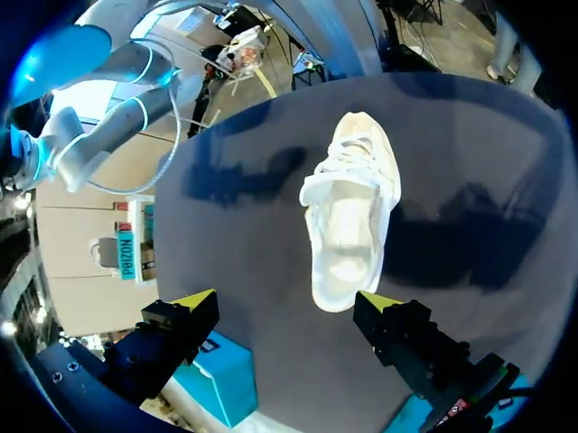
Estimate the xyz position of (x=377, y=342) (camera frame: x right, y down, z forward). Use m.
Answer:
(0.042, 0.057, 0.069)

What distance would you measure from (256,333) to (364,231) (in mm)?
370

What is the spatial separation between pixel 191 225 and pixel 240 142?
11.76 inches

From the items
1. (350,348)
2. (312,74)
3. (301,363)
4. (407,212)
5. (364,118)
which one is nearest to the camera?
(364,118)

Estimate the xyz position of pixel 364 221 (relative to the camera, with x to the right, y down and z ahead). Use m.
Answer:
(0.086, 0.001, 0.203)

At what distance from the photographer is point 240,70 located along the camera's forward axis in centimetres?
157.4

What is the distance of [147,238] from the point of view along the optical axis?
4.856ft

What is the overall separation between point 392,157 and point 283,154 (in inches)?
8.60

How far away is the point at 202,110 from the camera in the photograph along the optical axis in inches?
75.42

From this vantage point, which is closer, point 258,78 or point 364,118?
point 364,118

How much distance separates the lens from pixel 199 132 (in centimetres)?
191.0

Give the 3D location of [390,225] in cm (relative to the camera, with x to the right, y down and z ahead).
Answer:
(16.0, 0.8, 26.6)

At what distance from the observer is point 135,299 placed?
5.553 ft

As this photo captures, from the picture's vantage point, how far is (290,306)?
0.358 metres

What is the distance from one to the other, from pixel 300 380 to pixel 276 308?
7.99 inches

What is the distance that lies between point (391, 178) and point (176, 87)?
0.509 meters

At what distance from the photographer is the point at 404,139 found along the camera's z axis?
9.86 inches

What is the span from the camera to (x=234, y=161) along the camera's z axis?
1.477 feet

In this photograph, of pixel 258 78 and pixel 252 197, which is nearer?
pixel 252 197

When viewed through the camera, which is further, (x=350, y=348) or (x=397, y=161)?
(x=350, y=348)

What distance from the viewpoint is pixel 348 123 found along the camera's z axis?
0.243 m

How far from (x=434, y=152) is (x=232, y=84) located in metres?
2.213

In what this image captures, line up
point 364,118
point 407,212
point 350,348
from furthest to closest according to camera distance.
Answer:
point 350,348, point 407,212, point 364,118
